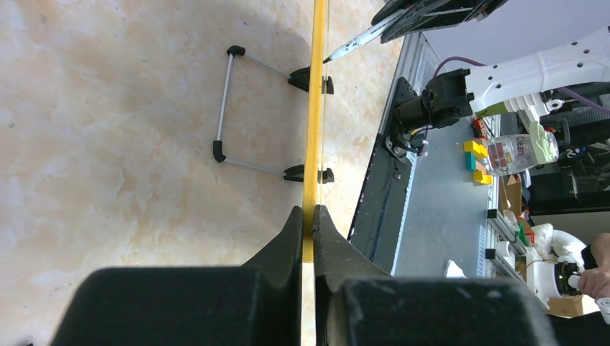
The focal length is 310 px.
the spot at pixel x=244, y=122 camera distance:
39.6 centimetres
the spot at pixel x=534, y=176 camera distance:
410.7 centimetres
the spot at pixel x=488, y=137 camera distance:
100.8 centimetres
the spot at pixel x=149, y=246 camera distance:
29.9 centimetres
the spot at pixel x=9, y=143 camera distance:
24.4 centimetres
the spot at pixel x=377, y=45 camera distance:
65.5 centimetres
